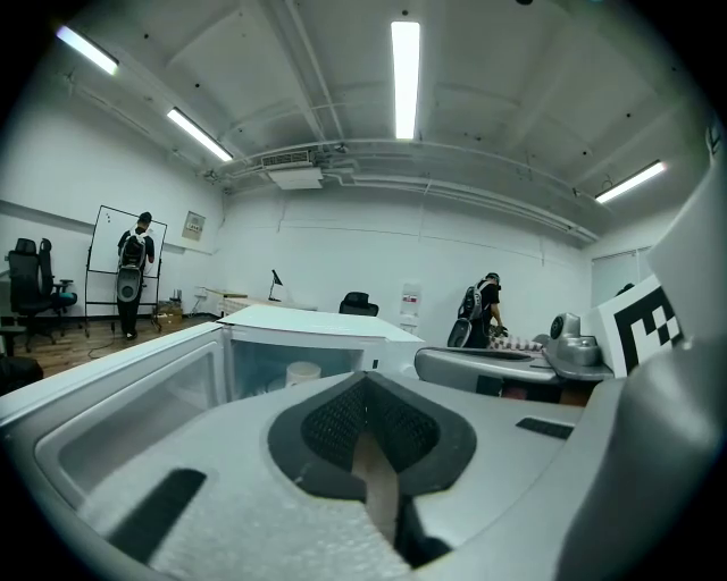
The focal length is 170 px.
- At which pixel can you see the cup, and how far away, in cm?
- [303, 373], 36 centimeters
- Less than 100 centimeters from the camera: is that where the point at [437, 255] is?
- No
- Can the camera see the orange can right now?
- No
